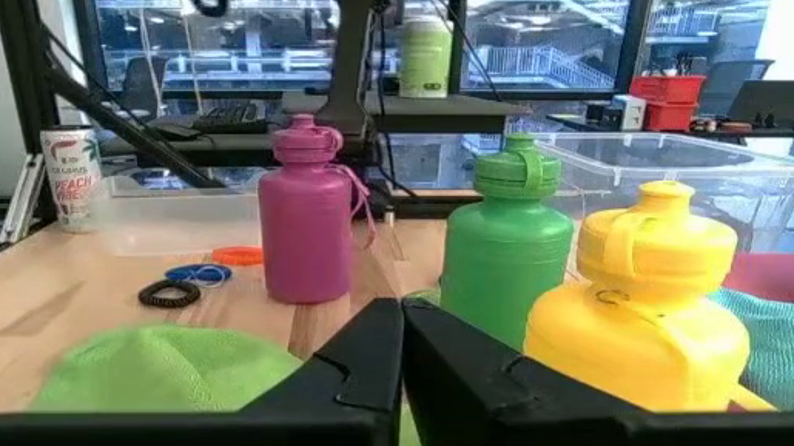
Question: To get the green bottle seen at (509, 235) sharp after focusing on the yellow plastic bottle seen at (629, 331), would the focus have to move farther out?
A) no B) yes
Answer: B)

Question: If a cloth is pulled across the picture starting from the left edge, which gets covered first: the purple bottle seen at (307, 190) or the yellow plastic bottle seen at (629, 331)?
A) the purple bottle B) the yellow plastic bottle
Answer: A)

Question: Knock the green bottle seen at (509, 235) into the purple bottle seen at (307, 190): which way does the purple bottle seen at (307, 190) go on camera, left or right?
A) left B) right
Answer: A)

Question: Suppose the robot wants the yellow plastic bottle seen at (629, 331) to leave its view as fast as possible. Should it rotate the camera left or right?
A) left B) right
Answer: A)

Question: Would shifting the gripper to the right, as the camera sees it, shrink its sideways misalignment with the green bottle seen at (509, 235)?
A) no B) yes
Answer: B)

